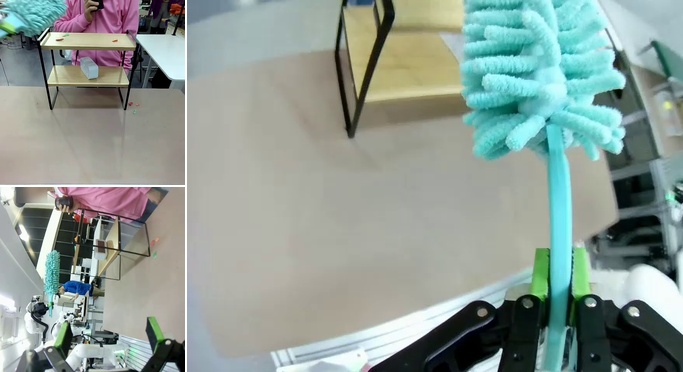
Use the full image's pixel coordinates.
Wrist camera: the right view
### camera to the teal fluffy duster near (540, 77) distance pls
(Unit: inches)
About 4.5 inches

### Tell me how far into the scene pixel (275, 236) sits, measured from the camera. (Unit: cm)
About 42.7 centimeters

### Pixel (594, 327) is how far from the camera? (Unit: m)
About 0.081 meters

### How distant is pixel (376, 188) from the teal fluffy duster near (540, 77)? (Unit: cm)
About 48.9 centimeters

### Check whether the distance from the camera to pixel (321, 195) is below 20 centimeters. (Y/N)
N

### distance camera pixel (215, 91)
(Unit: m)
About 0.380 meters

